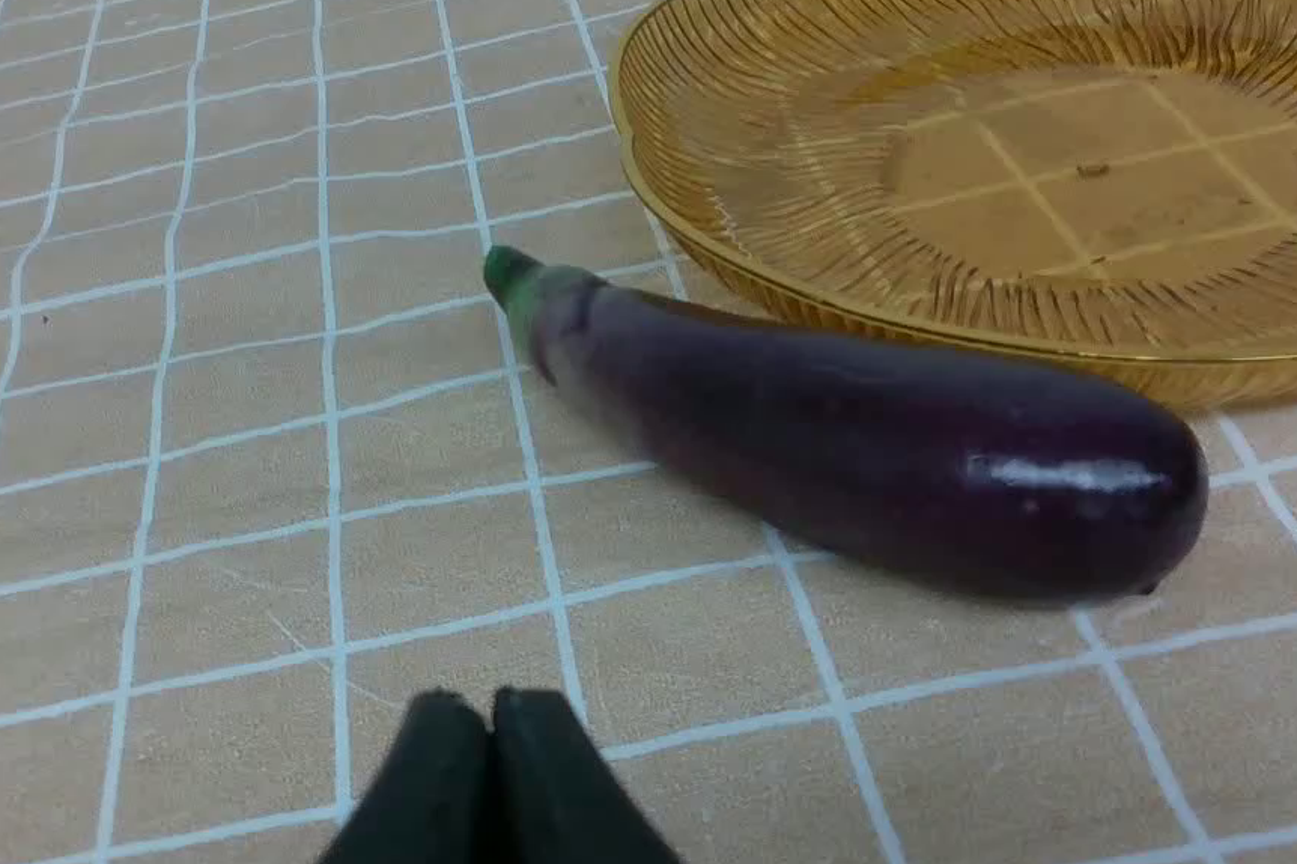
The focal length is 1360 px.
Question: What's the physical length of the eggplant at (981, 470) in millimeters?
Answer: Approx. 147 millimetres

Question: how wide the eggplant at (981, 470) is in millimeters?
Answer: Approx. 42 millimetres

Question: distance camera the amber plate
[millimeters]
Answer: Approx. 392 millimetres

